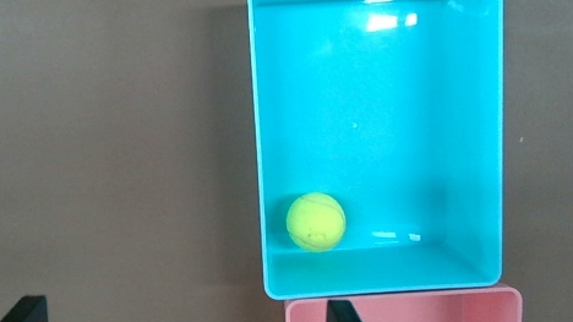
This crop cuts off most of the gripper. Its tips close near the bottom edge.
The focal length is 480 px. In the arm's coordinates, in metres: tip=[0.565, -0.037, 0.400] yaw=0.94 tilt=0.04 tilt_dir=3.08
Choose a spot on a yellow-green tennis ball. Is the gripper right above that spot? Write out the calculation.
Yellow-green tennis ball: pixel (315, 216)
Where the gripper would land: (216, 159)
Error right in the picture ≈ 0.106 m
Error up in the picture ≈ -0.057 m
Picture right, in the arm's axes = (cos(yaw), sin(yaw)) = (cos(0.94), sin(0.94)) = (0.590, 0.808)
Picture up, in the arm's axes = (-sin(yaw), cos(yaw)) = (-0.808, 0.590)
Move = error right * picture right + error up * picture up = 0.106 * (0.590, 0.808) + (-0.057) * (-0.808, 0.590) = (0.109, 0.052) m
Target = tip + move = (0.565, -0.037) + (0.109, 0.052) = (0.674, 0.015) m
Length of the move = sqrt(0.109^2 + 0.052^2) = 0.121 m
Lined up (within 0.02 m)? 0.121 >= 0.02, so no
